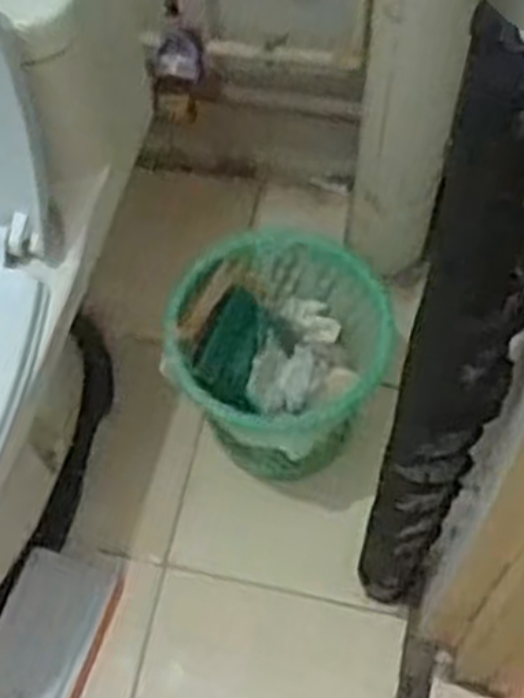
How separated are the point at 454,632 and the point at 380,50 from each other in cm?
66.4

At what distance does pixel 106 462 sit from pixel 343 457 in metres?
0.31

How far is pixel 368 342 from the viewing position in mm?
1314

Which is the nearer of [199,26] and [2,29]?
[2,29]

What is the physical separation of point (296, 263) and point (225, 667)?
0.48 meters

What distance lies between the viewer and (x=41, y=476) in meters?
1.37

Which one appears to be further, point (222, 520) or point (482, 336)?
point (222, 520)

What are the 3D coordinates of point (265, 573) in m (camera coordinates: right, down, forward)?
(0.003, 0.290, 1.396)

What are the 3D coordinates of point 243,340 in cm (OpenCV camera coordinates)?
(-2.2, -1.0, 124.9)

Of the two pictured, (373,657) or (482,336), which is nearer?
(482,336)

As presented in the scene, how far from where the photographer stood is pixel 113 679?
126.1 centimetres

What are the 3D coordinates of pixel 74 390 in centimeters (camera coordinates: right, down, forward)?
(-25.2, 5.5, 142.3)

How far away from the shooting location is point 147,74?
1.37 m

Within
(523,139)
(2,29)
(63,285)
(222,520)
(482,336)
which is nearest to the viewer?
(523,139)

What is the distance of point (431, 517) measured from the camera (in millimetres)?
1011

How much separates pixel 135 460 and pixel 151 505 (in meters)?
0.07

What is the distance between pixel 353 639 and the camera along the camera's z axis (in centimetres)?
127.0

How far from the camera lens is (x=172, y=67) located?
1379 millimetres

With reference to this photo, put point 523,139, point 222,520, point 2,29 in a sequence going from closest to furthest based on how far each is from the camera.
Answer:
point 523,139 → point 2,29 → point 222,520

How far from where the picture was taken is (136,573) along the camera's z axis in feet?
4.32

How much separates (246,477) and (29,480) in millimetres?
279

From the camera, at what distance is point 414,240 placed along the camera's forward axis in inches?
54.27

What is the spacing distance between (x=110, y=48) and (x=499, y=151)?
2.913 feet
